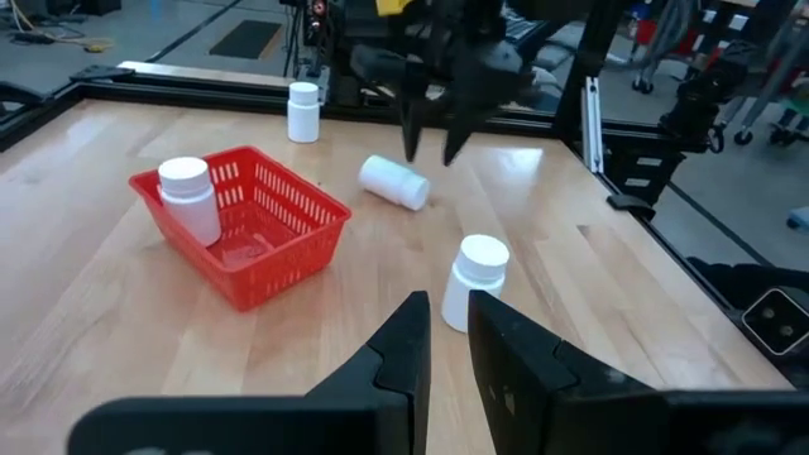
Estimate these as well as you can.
Q: Measure the width of the round white cap near (183, 175) from the image. No need to be exact.
A: 3 cm
Q: Looking at this photo, what's the depth of the red basket near (282, 219)? No need to be exact.
A: 39 cm
